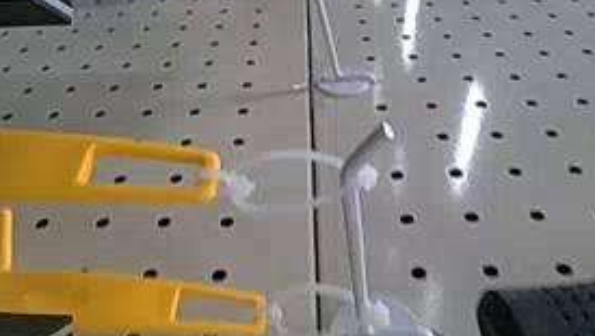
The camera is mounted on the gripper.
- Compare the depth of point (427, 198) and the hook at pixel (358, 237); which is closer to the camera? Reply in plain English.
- The hook at pixel (358, 237).
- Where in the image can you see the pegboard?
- (522, 72)
